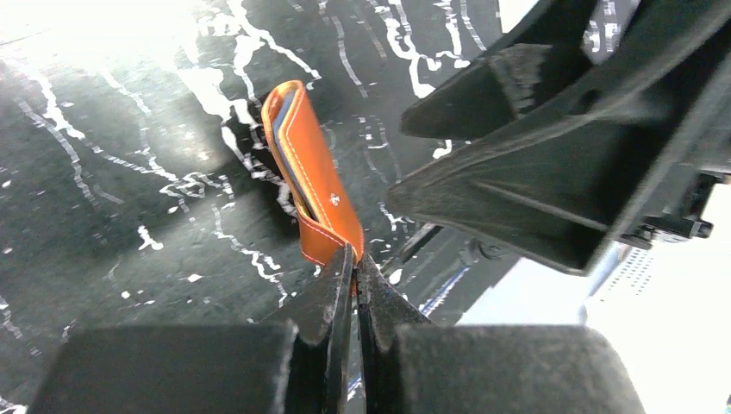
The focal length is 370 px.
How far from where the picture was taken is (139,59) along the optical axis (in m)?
0.172

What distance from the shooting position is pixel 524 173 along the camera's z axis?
132mm

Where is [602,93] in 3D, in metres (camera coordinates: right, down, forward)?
(0.068, -0.033, 0.103)

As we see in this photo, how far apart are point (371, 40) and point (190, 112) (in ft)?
0.415

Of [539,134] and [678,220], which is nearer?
[539,134]

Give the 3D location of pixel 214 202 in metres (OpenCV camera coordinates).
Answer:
(-0.082, -0.005, 0.211)

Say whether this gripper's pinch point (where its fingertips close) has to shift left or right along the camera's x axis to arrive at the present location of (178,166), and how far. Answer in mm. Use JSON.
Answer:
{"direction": "left", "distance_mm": 92}

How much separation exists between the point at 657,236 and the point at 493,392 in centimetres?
40.9

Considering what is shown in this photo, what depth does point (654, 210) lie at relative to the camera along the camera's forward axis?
137 mm

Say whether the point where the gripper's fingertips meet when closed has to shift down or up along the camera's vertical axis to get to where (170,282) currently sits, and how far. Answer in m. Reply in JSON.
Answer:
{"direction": "down", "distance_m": 0.022}

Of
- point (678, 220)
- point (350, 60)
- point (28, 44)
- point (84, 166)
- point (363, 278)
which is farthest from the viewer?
point (678, 220)

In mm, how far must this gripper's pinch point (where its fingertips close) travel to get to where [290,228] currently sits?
106

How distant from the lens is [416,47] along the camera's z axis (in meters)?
0.272

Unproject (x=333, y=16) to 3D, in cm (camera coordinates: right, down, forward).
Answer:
(-1.6, -11.8, 22.5)

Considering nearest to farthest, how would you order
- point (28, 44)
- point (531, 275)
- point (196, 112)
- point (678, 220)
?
1. point (28, 44)
2. point (196, 112)
3. point (678, 220)
4. point (531, 275)

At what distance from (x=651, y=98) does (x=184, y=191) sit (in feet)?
0.660

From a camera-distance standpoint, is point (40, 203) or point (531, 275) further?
point (531, 275)

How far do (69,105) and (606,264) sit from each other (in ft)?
2.590

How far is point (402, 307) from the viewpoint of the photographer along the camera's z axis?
87 mm

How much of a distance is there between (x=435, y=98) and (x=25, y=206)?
0.195 m

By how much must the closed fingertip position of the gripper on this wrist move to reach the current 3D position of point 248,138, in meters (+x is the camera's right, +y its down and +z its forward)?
(-0.061, -0.059, 0.064)

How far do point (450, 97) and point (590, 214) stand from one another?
3.54 inches

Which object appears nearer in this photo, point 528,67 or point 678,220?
point 528,67

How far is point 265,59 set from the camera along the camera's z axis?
0.680 ft

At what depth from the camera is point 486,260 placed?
1.344ft

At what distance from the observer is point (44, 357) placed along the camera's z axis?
0.589ft

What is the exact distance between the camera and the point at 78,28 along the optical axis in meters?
0.156
